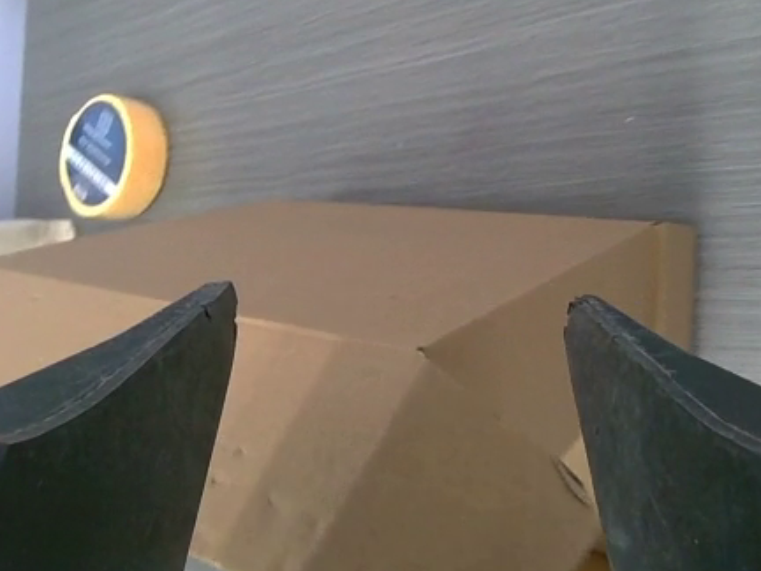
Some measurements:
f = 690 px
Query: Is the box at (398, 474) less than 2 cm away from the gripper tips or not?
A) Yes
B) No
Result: B
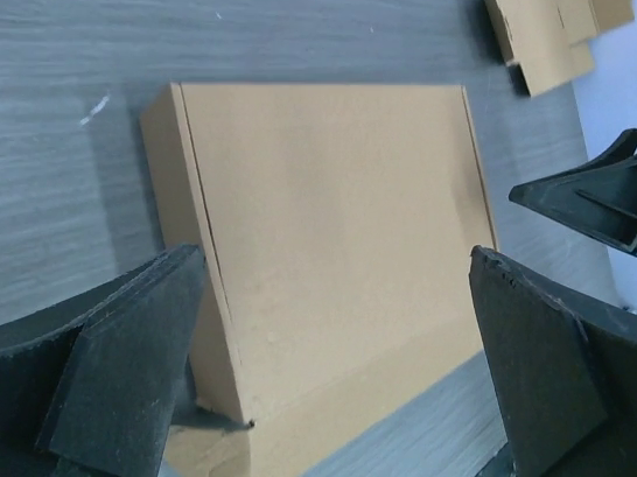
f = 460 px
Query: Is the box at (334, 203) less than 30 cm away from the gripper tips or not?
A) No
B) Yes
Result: B
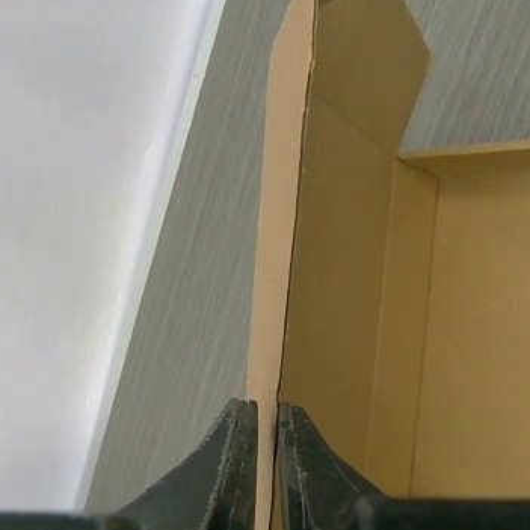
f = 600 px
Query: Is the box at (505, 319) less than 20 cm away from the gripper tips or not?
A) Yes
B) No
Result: B
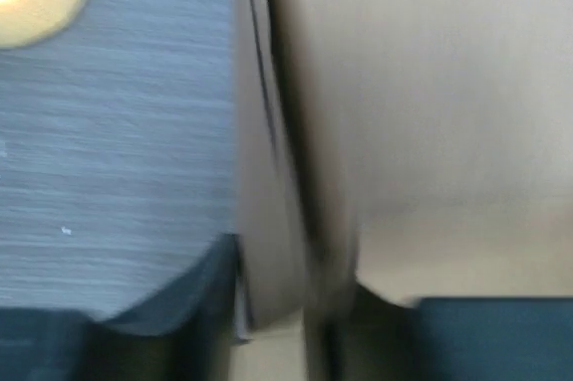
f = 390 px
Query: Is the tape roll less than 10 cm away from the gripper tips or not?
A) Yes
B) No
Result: B
